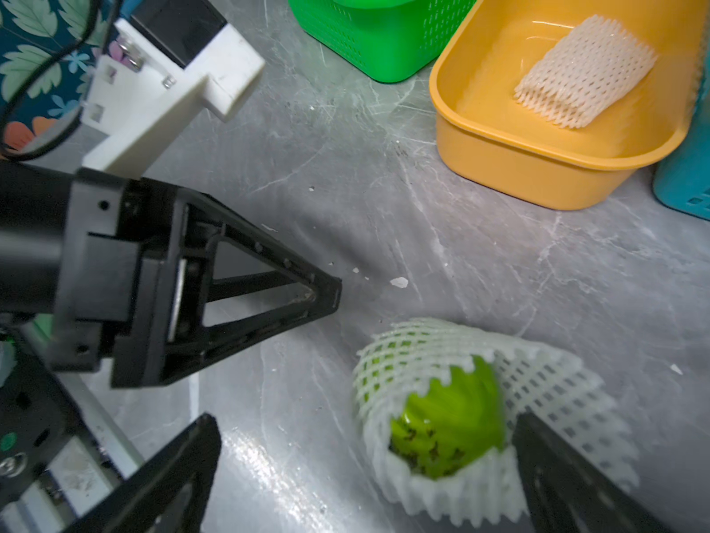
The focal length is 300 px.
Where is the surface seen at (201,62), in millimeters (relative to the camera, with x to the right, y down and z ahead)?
(-64, -79, 122)

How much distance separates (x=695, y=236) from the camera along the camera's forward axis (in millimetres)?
212

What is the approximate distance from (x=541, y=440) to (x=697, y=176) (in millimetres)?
219

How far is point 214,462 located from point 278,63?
40.1 centimetres

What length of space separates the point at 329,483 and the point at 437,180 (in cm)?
22.6

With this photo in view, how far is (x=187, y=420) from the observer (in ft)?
0.686

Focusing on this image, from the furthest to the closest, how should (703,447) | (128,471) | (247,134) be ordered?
1. (247,134)
2. (128,471)
3. (703,447)

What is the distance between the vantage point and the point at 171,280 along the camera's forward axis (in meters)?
0.109

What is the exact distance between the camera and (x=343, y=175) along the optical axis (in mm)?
279

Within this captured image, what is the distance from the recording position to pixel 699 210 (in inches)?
8.12

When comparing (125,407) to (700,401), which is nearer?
(700,401)

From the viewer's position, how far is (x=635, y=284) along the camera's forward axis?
204 mm

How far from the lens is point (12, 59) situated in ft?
1.297

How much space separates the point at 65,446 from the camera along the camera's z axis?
0.211 meters

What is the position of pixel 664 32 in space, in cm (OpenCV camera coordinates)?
(26.7, -18.9, 24.9)

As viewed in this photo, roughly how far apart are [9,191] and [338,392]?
18.1cm

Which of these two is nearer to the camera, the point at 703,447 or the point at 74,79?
the point at 703,447
